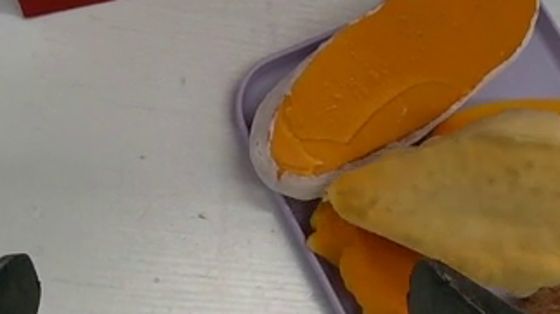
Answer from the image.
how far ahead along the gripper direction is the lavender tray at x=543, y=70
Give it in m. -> 0.262
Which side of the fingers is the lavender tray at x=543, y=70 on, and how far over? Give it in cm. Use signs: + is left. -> -19.8
